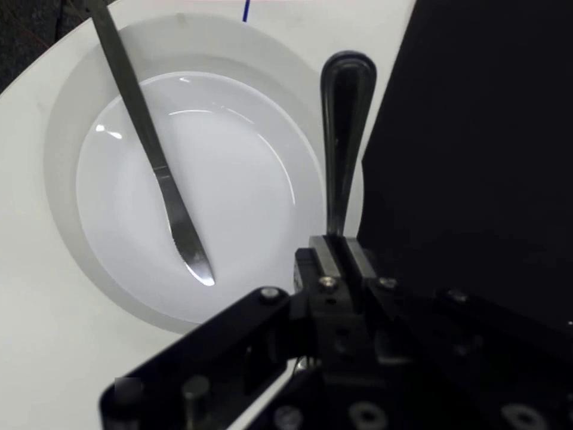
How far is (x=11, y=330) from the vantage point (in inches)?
16.16

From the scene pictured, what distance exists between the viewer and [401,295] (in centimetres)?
12.9

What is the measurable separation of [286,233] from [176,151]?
100mm

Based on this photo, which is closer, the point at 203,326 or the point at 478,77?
the point at 203,326

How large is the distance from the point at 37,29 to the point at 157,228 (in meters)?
1.097

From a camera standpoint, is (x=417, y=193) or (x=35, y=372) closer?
(x=417, y=193)

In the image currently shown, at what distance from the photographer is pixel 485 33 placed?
276 mm

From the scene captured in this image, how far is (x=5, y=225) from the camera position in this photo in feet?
1.222

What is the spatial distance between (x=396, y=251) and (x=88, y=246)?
23.9cm

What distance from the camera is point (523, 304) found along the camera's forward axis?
32.7cm

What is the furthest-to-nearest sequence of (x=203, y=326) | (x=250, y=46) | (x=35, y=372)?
(x=35, y=372) → (x=250, y=46) → (x=203, y=326)

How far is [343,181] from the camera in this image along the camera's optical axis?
0.547ft

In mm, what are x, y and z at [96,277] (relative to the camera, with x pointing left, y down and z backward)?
(153, 50, -343)

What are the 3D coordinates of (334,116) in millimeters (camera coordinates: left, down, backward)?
(-17, -35, -158)

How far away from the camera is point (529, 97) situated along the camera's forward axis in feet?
0.933

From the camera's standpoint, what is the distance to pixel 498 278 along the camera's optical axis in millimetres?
324

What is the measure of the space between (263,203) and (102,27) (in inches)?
6.12
